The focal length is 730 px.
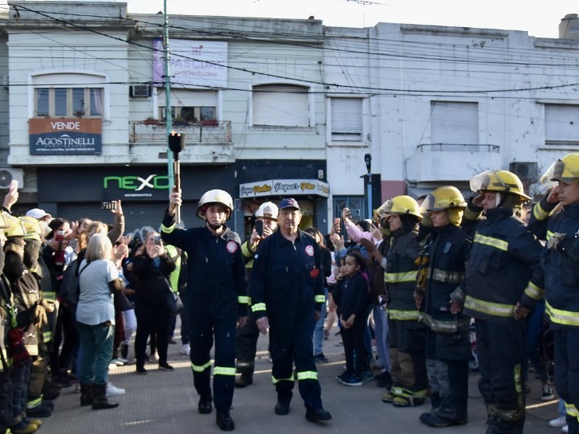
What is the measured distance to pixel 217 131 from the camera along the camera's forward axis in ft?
76.1

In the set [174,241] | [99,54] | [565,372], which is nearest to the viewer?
[565,372]

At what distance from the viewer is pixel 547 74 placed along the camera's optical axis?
25532 mm

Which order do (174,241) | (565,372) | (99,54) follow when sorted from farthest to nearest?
(99,54) > (174,241) > (565,372)

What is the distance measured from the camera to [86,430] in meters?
7.26

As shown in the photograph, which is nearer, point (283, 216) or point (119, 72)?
point (283, 216)

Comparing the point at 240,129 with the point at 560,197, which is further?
the point at 240,129

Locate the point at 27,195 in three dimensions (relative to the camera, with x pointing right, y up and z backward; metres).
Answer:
(-8.04, 0.66, -22.36)

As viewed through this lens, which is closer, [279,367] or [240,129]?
[279,367]

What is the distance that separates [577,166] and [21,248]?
16.1 feet

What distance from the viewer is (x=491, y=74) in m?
25.0

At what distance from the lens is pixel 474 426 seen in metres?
7.02

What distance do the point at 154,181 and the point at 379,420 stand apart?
55.0 feet

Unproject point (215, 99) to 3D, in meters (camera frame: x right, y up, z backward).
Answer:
(-2.37, 3.78, -23.35)

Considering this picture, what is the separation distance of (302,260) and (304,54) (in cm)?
1718

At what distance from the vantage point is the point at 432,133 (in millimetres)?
24570

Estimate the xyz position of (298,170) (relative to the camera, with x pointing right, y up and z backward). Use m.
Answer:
(0.29, 1.53, -23.69)

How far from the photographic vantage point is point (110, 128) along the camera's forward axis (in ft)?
73.7

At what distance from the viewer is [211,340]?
24.3 feet

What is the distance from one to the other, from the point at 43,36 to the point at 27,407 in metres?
16.9

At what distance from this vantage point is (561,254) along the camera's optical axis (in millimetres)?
5426

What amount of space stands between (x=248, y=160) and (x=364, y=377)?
14.8 m

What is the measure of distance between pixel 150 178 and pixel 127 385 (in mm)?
14152
